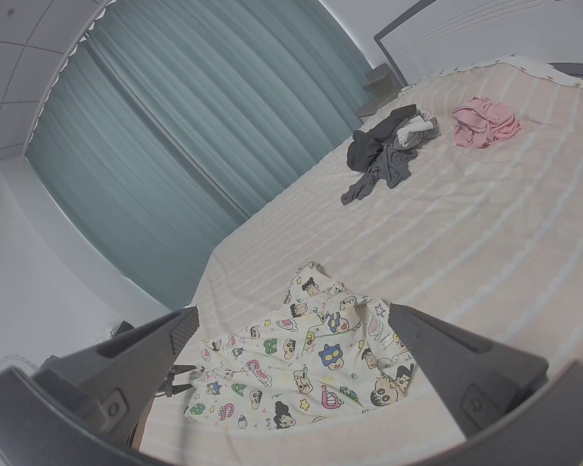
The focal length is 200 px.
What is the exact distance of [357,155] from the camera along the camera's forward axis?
0.752 meters

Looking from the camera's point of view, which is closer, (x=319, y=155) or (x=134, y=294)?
(x=319, y=155)

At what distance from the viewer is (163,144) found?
144.6 centimetres

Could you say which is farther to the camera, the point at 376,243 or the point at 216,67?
the point at 216,67

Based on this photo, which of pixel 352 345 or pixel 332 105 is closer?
pixel 352 345

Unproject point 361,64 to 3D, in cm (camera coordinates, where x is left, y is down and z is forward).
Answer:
(-60.9, -140.2, 130.5)

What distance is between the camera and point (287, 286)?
62.2cm

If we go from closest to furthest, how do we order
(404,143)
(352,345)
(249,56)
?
(352,345)
(404,143)
(249,56)

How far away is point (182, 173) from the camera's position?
1586mm

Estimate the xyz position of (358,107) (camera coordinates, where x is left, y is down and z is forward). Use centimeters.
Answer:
(-58.9, -106.8, 149.4)

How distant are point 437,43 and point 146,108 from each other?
211.0cm

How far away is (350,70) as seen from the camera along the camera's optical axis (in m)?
1.328

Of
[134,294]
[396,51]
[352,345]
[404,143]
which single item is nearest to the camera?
[352,345]

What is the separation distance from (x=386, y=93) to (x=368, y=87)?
0.201 metres

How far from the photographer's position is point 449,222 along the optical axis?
364mm

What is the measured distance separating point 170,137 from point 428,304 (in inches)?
75.36

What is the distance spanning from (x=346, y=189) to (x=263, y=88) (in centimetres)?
117.1

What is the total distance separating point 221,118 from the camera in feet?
4.627

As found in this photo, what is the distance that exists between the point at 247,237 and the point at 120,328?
187.9cm

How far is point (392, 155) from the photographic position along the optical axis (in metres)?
0.619

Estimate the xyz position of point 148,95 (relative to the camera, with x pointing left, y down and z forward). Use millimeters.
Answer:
(1212, -1115, 1230)

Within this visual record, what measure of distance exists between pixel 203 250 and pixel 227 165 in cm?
91.9

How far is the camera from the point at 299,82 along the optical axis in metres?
1.335
